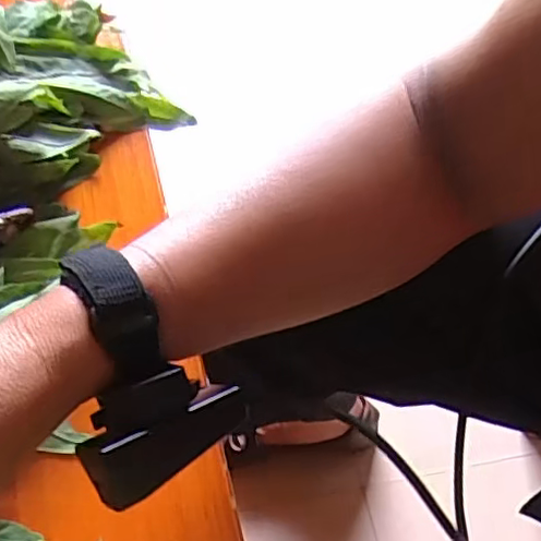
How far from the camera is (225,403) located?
275 mm

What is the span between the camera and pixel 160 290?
0.271 metres

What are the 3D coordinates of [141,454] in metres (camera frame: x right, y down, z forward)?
(-0.053, 0.074, 0.259)

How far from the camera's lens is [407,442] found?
2.630 feet

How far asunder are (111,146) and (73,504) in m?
0.238

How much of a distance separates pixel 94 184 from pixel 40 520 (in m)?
0.218

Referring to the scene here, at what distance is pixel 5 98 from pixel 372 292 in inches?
9.51

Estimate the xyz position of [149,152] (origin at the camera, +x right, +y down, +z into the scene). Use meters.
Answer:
(-0.082, -0.075, 0.462)

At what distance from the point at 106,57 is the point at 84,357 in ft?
0.957

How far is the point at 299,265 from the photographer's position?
306mm

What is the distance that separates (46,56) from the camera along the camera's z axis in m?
0.456

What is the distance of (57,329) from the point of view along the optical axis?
0.806 ft

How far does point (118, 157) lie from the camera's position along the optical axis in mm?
454

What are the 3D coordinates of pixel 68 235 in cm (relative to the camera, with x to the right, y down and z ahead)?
(-12.2, -1.9, 40.2)

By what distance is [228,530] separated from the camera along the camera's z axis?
0.329 meters

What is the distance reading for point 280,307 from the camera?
0.311m

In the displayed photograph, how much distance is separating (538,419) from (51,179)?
13.62 inches
